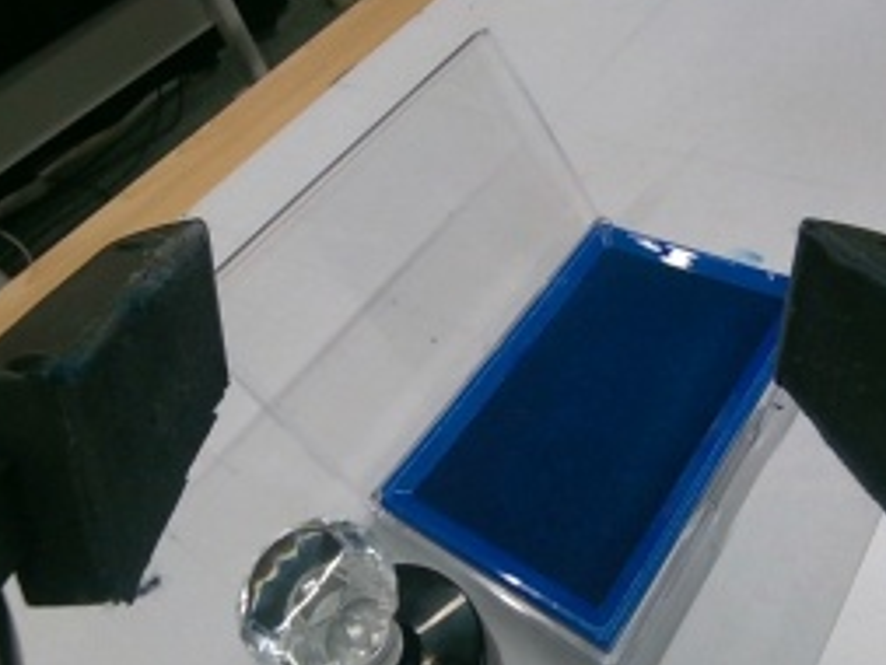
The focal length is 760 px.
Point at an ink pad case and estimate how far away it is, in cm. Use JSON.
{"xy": [614, 421], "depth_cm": 22.8}
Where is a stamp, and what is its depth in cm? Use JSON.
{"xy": [358, 638], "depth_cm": 15.5}
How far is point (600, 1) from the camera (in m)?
0.43
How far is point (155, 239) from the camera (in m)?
0.10
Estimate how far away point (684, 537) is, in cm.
20.1
